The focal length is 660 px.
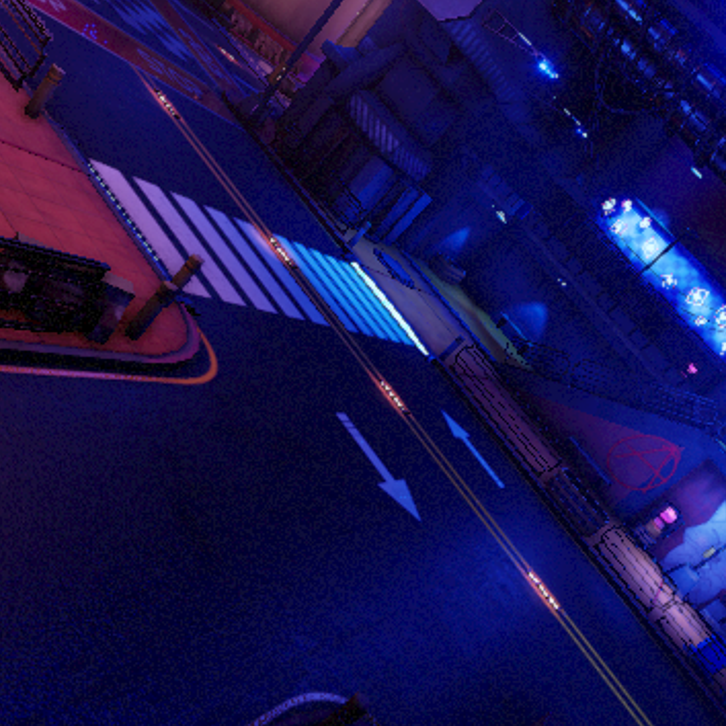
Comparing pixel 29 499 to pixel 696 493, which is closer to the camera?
pixel 29 499

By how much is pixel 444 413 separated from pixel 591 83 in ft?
61.0

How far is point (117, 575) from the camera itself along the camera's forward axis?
24.9ft

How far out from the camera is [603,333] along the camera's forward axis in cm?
3131

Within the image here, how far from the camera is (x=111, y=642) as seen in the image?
688 centimetres

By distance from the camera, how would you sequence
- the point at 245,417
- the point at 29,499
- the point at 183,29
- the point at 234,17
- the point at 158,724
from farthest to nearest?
the point at 234,17, the point at 183,29, the point at 245,417, the point at 29,499, the point at 158,724

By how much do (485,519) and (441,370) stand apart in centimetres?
736

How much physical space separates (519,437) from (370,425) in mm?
9101

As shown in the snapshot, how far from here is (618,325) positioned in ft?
102

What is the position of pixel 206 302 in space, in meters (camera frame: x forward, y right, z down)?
(14.01, -2.95, -1.08)

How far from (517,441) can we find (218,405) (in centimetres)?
1293

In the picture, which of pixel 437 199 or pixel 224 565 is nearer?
pixel 224 565

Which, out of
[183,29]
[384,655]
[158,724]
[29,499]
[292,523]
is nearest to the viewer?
[158,724]

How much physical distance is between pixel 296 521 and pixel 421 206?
20.4 meters

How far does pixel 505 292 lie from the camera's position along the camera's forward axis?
3427 cm

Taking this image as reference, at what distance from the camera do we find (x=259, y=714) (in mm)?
7242

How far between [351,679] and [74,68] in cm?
1650

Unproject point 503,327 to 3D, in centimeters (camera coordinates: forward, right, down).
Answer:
(3414, 749, -177)

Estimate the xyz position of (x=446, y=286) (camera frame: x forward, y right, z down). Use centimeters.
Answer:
(3191, 416, -353)

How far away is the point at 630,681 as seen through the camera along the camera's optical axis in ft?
46.9

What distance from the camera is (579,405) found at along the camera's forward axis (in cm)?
2544

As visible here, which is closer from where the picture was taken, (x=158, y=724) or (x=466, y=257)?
(x=158, y=724)

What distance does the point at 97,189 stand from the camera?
45.9ft
